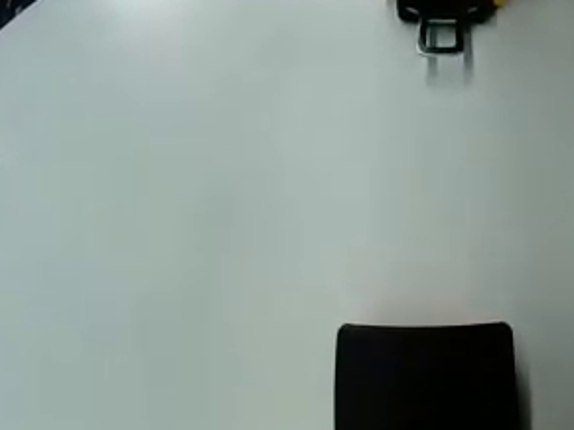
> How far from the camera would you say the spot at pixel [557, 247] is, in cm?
About 13.1 centimetres.
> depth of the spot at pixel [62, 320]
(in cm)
About 20.1 centimetres.
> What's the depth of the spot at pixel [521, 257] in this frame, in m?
0.135 metres.
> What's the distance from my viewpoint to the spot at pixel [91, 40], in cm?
Around 34.1 centimetres.
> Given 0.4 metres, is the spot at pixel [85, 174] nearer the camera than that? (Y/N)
Y
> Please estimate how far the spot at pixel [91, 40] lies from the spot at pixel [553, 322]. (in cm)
Around 41.2 centimetres.
